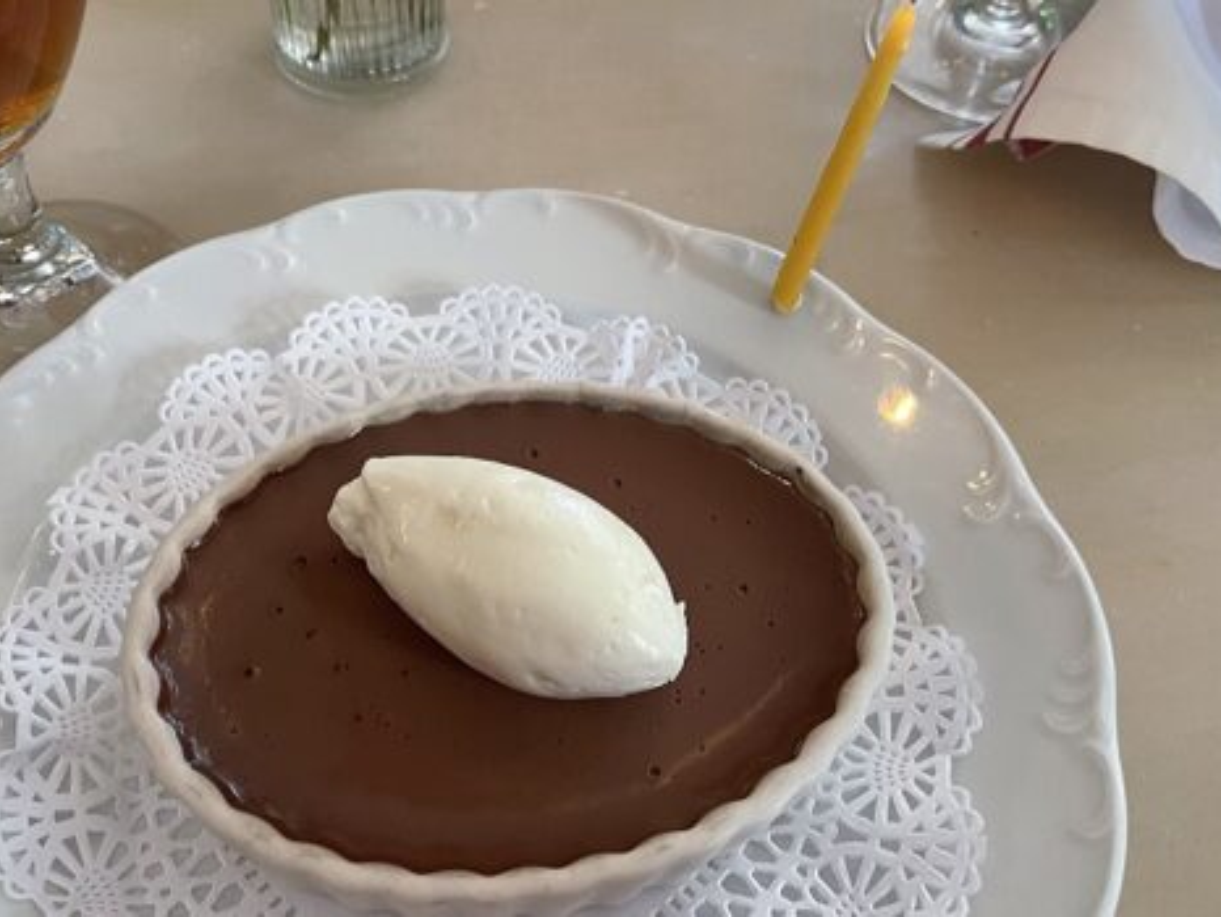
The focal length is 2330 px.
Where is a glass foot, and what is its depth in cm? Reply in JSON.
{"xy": [19, 326], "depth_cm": 50.4}
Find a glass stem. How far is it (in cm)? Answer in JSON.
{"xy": [19, 244], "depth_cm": 50.5}
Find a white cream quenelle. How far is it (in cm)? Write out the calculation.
Pixel: (517, 575)
Endpoints: (344, 486), (682, 661)
Span in the image = sqrt((682 - 344)**2 + (661 - 486)**2) = 381 px
Physical span ~ 6.6 cm
Distance from the camera = focal length * physical span / span in the image = 2330 * 6.6 / 381 = 40.4 cm
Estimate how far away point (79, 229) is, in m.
0.522
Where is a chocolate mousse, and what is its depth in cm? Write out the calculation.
Pixel: (459, 732)
Endpoints: (161, 700), (863, 606)
Span in the image = sqrt((863 - 161)**2 + (700 - 606)**2) = 708 px
Physical span ~ 12.5 cm
Distance from the camera = focal length * physical span / span in the image = 2330 * 12.5 / 708 = 41.1 cm
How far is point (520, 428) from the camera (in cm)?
44.1
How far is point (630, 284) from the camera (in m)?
0.478
